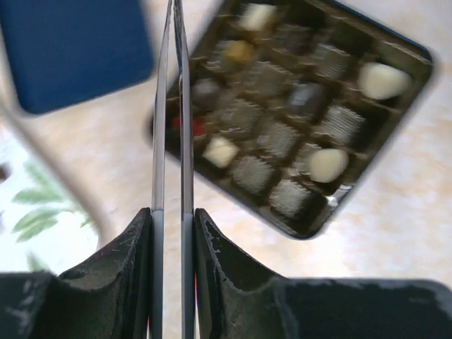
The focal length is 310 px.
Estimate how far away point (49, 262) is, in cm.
37.8
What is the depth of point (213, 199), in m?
0.333
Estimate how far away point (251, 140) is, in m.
0.311
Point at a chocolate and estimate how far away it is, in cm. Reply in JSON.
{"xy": [308, 97], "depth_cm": 28.3}
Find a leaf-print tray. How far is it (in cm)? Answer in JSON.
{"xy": [13, 224], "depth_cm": 38.5}
